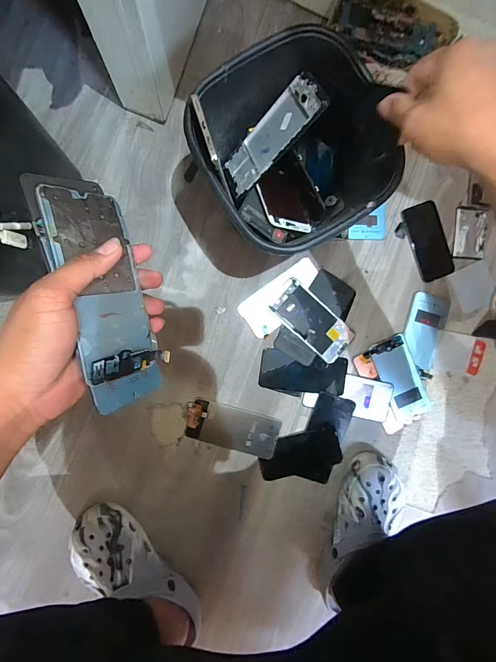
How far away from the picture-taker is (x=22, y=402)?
0.21 meters

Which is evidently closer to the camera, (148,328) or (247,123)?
(148,328)

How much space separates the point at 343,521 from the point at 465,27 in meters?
0.82

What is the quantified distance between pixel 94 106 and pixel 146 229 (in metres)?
0.21

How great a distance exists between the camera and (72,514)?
0.53 m

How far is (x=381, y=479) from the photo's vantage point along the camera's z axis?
54.8 cm

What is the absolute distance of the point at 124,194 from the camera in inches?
21.26

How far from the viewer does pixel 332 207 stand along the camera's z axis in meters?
0.47

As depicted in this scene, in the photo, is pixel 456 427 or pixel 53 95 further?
pixel 456 427

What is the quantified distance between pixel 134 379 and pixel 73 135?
1.545 feet

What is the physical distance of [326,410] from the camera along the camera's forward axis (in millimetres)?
575

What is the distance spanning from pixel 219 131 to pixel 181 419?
438mm

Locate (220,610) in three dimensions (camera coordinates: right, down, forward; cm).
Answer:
(-4.8, 48.7, 56.5)

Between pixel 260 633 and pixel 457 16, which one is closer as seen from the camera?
pixel 457 16

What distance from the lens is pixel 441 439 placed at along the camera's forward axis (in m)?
0.61

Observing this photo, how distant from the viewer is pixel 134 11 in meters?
0.34

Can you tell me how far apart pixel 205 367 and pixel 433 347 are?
1.369 feet

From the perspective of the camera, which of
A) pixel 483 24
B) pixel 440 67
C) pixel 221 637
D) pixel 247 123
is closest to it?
pixel 440 67

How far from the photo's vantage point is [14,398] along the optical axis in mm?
204

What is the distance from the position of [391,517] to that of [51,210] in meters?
0.65

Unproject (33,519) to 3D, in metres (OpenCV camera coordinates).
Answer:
(-0.349, 0.306, 0.526)

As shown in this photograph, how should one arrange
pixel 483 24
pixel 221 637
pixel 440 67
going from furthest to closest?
pixel 221 637 > pixel 483 24 > pixel 440 67

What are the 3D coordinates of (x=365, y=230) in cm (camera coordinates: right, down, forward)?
(21.1, -18.0, 58.4)
